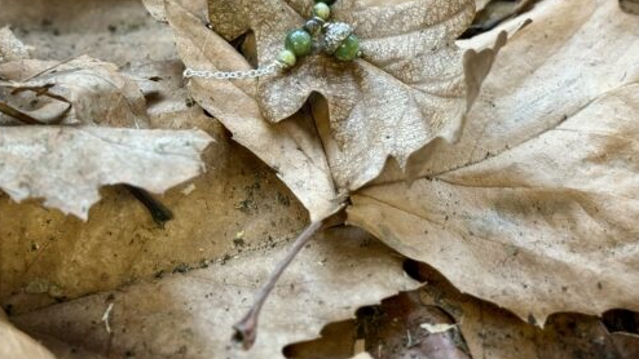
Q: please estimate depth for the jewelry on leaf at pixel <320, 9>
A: Roughly 14.7 inches
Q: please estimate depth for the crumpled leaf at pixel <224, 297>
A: Roughly 13.3 inches
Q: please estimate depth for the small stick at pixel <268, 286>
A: Roughly 12.8 inches
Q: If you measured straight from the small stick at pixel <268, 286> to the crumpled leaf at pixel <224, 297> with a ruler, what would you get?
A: Roughly 0.7 inches
